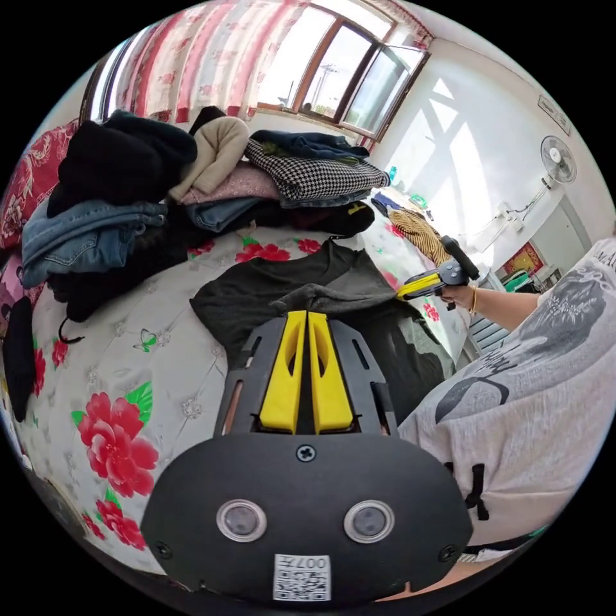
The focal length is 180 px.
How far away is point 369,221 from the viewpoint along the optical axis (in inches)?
25.27

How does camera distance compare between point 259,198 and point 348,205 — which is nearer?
point 259,198

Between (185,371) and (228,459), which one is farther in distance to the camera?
(185,371)

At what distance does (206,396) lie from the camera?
273 millimetres

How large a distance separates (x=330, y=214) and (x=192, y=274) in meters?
0.499

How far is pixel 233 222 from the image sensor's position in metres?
0.471

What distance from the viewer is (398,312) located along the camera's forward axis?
1.722 ft

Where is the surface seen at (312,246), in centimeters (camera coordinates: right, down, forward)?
(0.7, -22.3, 58.7)

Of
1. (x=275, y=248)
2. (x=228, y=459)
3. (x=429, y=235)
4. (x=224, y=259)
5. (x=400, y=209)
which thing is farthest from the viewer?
(x=400, y=209)

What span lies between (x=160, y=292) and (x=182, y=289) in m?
0.060

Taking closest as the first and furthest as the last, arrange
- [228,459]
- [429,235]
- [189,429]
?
[228,459], [189,429], [429,235]

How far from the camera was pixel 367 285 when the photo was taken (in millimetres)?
533

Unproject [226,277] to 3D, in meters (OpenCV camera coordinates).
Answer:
(-0.202, -0.084, 0.408)

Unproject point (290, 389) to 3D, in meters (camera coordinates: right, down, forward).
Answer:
(-0.008, 0.032, 0.072)

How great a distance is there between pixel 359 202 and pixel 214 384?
73.8cm

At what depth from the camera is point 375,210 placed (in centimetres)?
101.7

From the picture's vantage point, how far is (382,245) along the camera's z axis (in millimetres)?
759

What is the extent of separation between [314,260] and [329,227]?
7.68 inches

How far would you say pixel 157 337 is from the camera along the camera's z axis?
0.955 feet

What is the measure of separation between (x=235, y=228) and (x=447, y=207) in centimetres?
226.8

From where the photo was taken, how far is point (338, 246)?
1.986 ft

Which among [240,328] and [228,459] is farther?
[240,328]

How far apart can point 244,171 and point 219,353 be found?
1.709 feet
